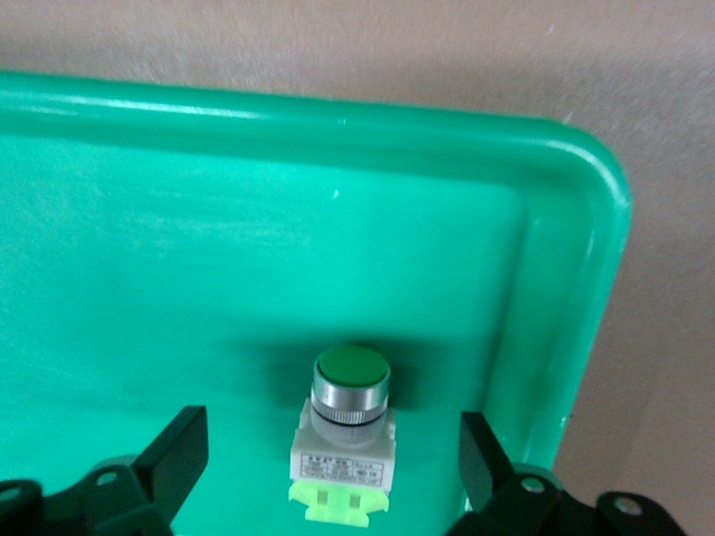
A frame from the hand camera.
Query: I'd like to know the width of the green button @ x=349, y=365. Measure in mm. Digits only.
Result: 24
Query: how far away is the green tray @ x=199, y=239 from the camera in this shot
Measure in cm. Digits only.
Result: 15.6
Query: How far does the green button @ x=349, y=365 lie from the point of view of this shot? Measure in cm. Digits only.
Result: 15.2
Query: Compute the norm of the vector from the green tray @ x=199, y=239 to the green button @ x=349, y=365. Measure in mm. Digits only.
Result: 70
